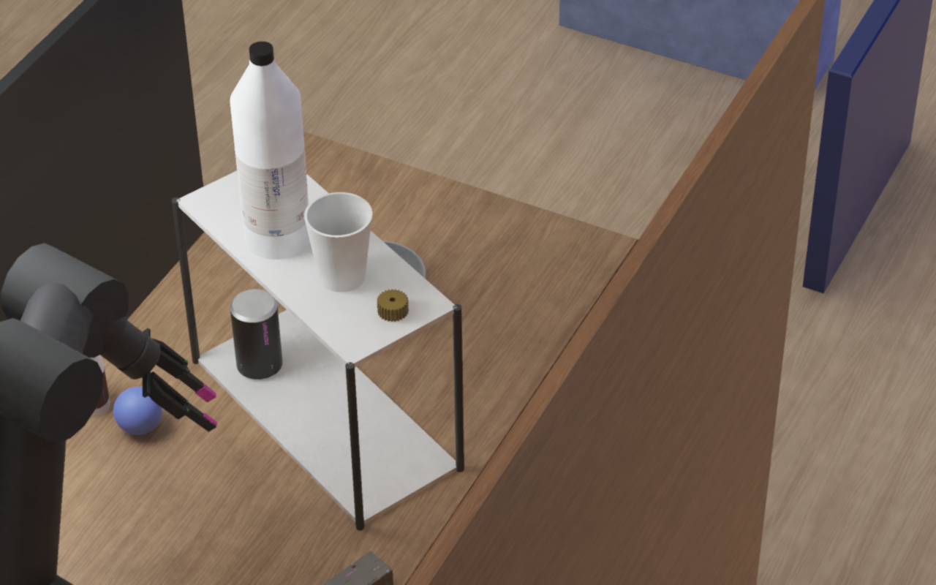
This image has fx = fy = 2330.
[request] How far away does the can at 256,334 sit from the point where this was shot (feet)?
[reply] 10.6 ft
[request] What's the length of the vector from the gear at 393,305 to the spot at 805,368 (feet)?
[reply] 5.3 ft
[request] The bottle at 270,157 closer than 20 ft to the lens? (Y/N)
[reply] Y
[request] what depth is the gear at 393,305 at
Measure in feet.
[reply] 9.6 ft
